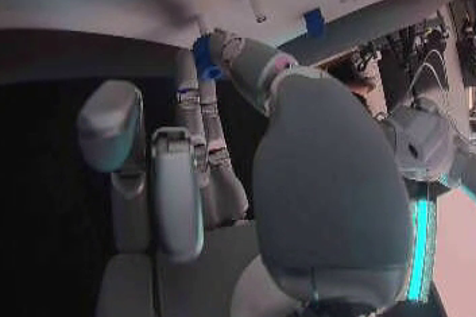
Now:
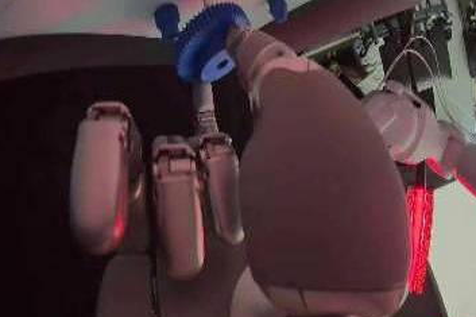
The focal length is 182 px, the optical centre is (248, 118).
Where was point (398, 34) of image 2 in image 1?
[400, 48]
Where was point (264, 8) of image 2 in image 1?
[300, 22]
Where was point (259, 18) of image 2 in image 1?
[291, 31]
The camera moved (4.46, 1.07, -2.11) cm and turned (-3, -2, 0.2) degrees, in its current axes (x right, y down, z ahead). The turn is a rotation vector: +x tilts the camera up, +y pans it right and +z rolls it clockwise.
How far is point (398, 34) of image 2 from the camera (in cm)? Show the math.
Same point in image 1: (400, 48)
Lens distortion: too large to triangulate
Estimated depth: about 62.6 cm
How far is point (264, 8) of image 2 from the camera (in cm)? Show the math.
Same point in image 1: (300, 22)
Lens distortion: too large to triangulate
Estimated depth: about 21.4 cm
